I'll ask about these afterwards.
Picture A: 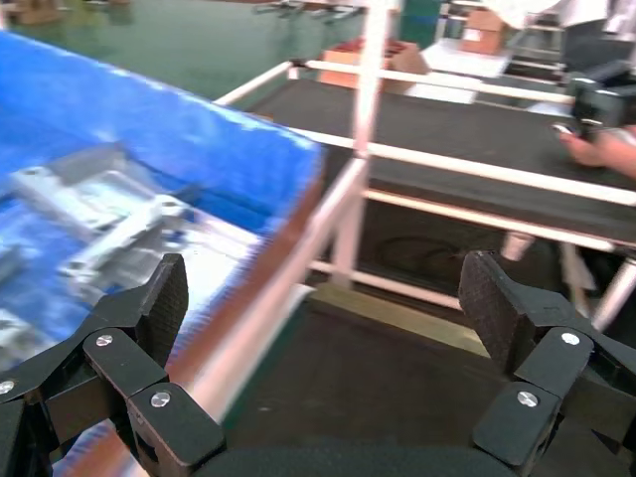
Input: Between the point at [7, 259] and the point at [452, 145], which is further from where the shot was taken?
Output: The point at [452, 145]
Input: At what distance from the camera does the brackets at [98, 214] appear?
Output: Roughly 336 mm
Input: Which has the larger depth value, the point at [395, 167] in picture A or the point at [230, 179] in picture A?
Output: The point at [395, 167] in picture A
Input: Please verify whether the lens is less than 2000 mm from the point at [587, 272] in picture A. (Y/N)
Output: Y
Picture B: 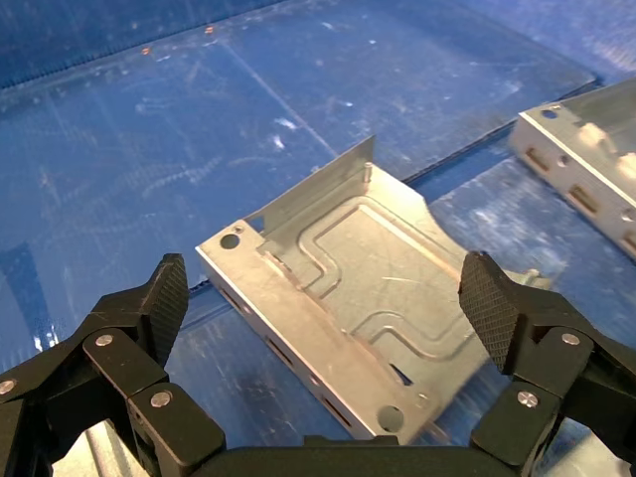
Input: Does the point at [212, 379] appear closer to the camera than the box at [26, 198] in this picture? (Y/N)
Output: Y
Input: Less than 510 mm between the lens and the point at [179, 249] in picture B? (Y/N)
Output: Y
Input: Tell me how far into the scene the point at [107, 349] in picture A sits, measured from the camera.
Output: Roughly 100 mm
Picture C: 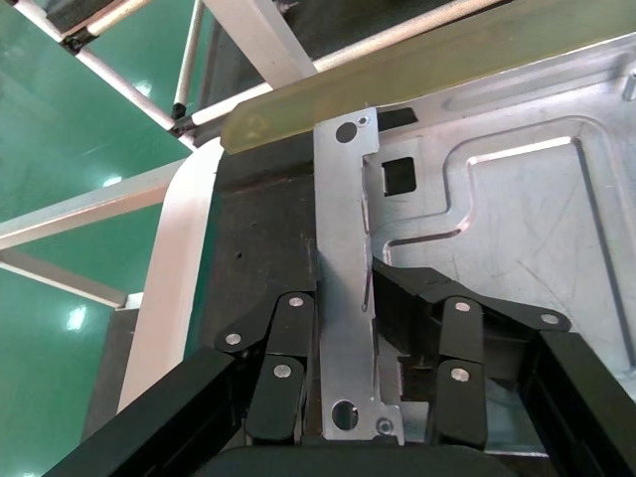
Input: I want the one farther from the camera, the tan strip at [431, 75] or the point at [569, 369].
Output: The tan strip at [431, 75]
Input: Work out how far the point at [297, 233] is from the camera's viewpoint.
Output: Roughly 218 mm
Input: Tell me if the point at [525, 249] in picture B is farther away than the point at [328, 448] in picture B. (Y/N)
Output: Y
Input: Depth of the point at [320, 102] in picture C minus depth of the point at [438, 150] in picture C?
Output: Roughly 36 mm
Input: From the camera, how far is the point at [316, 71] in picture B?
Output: Roughly 315 mm
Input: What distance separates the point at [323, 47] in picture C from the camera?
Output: Roughly 917 mm
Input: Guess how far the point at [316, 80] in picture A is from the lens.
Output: Roughly 1646 mm
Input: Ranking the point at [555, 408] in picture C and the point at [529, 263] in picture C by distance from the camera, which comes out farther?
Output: The point at [529, 263] in picture C
